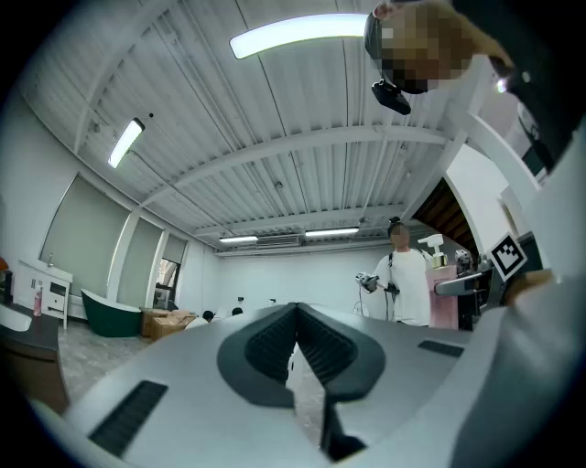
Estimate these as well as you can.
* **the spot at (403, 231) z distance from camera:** 1.106 metres
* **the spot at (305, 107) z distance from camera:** 1.172 metres
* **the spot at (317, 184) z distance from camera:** 2.205 metres
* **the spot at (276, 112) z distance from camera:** 1.224 metres
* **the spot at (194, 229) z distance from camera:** 3.676 metres
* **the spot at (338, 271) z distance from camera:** 3.927 metres
